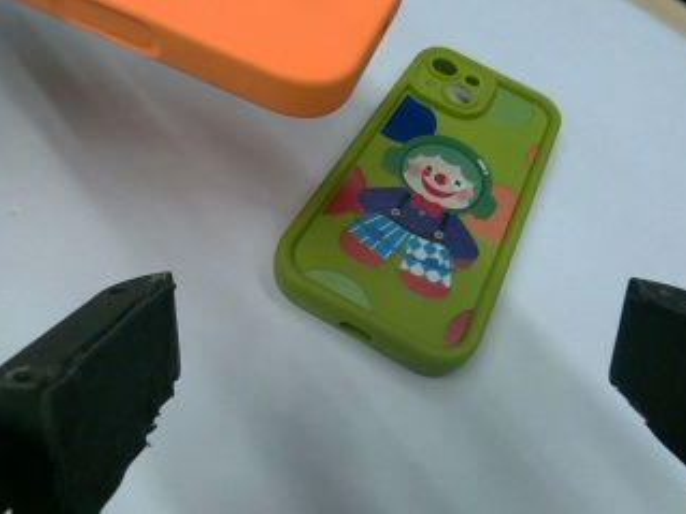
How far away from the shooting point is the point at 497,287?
163 mm

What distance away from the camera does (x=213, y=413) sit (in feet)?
0.462

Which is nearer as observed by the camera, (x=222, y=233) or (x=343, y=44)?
(x=343, y=44)

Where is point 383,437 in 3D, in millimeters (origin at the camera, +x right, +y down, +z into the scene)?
(13, 56, 144)

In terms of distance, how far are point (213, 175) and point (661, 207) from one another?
200 mm

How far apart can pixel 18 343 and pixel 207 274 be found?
0.060 m

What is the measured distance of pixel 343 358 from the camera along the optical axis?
15.5 cm

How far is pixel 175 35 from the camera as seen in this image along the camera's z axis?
102 mm

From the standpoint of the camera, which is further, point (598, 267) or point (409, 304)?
point (598, 267)

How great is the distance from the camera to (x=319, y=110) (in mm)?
107

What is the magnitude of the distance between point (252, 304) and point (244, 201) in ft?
0.142

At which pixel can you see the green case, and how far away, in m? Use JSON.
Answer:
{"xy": [420, 250], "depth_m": 0.168}

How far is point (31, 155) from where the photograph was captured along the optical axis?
0.577 ft

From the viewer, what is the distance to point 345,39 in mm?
110

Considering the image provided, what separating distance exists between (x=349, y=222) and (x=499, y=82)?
0.372 ft

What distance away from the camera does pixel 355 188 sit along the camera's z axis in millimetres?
178

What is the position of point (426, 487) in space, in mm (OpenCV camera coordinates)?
(25, 69, 139)

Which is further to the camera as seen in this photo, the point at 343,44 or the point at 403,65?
the point at 403,65
